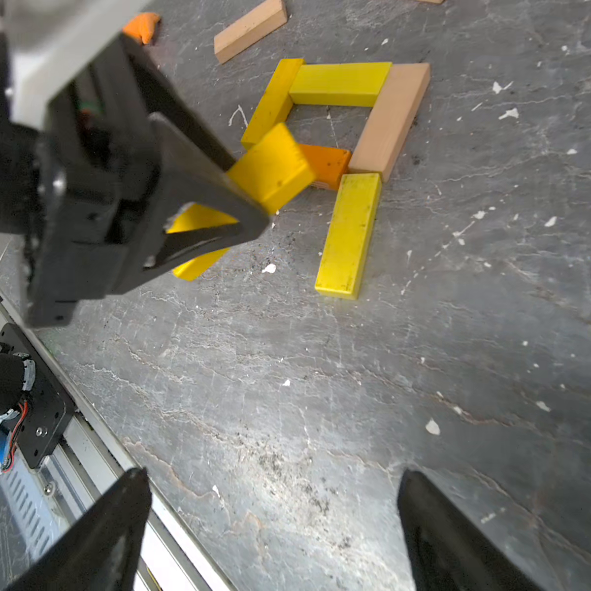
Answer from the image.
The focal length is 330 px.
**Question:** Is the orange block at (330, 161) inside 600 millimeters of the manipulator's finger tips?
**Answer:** yes

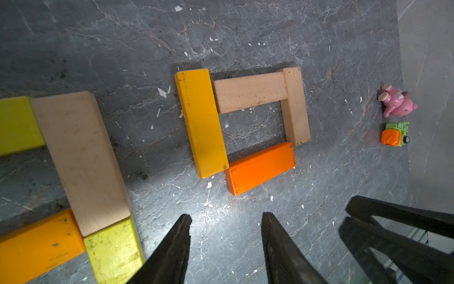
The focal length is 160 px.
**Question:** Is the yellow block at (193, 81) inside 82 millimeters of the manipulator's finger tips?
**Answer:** no

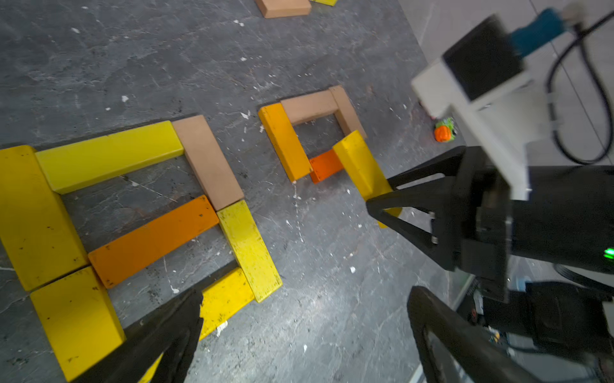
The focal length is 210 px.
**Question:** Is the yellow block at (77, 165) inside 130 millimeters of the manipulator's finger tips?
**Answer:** no

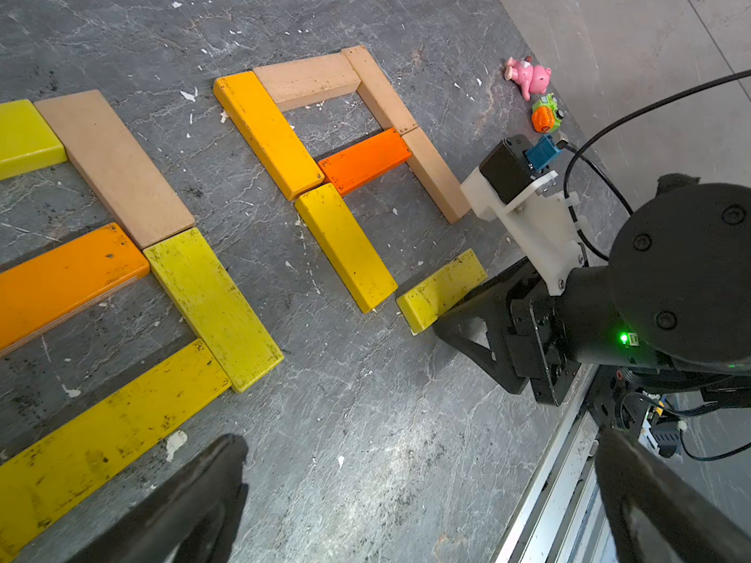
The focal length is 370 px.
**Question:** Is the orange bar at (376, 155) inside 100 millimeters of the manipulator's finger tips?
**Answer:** no

